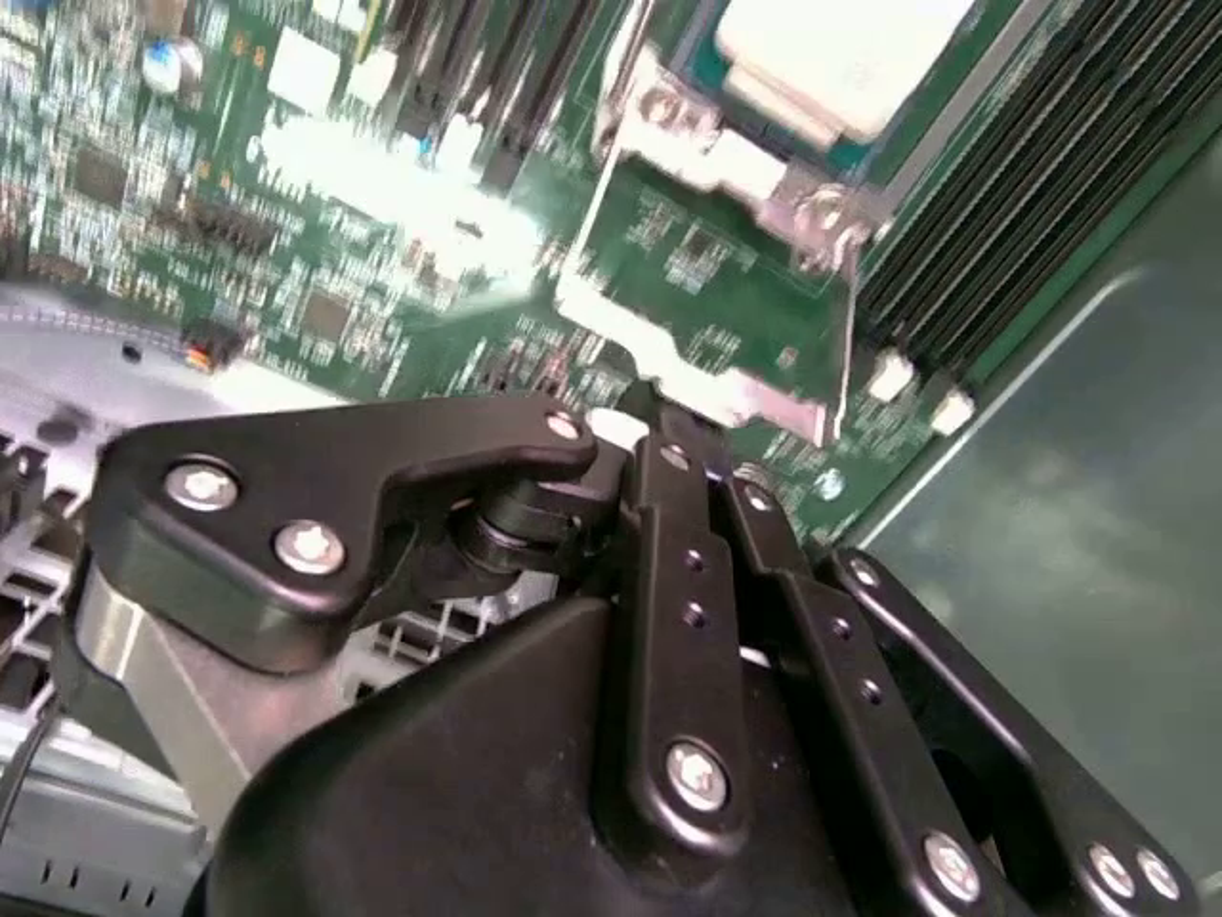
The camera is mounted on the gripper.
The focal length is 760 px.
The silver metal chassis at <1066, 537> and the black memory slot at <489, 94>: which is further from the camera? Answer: the silver metal chassis
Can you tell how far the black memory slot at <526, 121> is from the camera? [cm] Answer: 16.6 cm
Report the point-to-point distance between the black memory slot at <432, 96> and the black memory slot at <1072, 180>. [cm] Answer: 14.5 cm
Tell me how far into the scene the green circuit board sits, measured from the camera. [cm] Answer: 17.9 cm
